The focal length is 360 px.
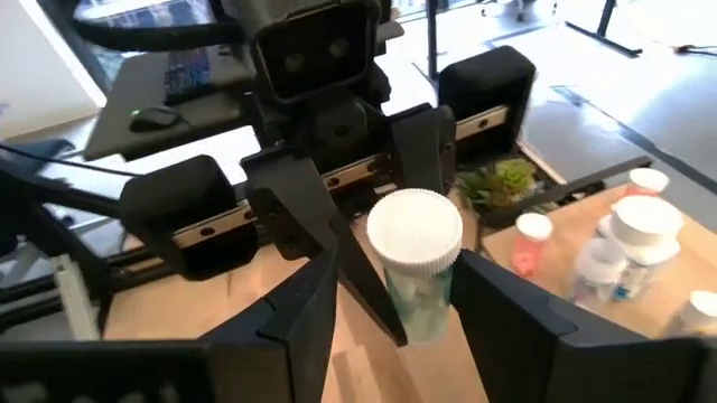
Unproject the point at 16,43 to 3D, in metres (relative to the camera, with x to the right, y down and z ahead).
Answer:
(-2.367, -1.073, 2.439)

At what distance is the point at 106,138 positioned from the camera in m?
0.803

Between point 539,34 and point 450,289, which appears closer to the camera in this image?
point 450,289

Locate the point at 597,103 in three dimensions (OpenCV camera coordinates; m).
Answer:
(1.430, -0.604, 2.215)

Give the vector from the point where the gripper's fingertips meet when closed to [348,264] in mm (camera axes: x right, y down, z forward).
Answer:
(-17, 6, 31)

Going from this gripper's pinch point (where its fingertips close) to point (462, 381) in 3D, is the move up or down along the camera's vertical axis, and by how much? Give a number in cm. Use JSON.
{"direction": "down", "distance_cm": 18.9}

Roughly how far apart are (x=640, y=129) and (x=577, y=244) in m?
2.149

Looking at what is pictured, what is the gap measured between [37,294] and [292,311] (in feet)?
2.444

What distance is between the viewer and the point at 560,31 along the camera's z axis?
297.0cm

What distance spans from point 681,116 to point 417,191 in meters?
2.643

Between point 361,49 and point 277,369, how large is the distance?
13.8cm

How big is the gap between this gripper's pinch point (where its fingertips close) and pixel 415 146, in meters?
0.063

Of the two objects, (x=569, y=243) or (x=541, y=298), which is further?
(x=569, y=243)

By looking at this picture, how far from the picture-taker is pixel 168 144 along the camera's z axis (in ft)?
2.669

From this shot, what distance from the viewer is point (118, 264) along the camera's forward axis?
1.940 feet

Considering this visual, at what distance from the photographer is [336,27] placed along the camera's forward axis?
0.473 ft

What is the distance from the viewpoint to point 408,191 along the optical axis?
10.7 cm

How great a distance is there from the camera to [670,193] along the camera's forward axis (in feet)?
5.412

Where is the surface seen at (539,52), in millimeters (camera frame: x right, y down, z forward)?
(1342, -1153, 2777)

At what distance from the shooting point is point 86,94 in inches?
109.33

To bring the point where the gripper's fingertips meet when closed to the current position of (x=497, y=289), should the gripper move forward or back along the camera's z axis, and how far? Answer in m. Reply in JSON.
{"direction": "back", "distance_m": 0.032}

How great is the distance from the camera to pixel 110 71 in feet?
9.181

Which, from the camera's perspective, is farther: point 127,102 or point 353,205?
point 127,102

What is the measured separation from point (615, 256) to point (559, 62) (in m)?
2.857

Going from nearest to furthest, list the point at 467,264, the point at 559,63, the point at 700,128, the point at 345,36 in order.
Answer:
the point at 467,264
the point at 345,36
the point at 700,128
the point at 559,63

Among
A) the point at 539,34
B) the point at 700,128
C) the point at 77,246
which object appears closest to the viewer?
the point at 77,246

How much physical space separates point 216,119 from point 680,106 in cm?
253.2
